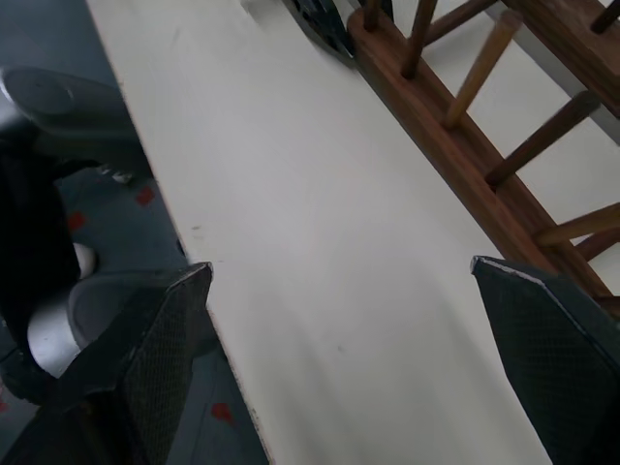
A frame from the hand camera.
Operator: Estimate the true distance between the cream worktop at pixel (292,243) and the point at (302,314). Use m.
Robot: approx 0.039 m
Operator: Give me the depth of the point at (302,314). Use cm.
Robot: About 20.2 cm.
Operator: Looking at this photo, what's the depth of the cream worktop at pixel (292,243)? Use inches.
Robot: Somewhere near 8.4 in.
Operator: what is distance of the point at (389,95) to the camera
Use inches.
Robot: Somewhere near 9.1 in.
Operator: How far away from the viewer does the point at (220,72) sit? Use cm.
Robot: It's 25.1 cm away.
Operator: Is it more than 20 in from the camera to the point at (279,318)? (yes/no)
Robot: no
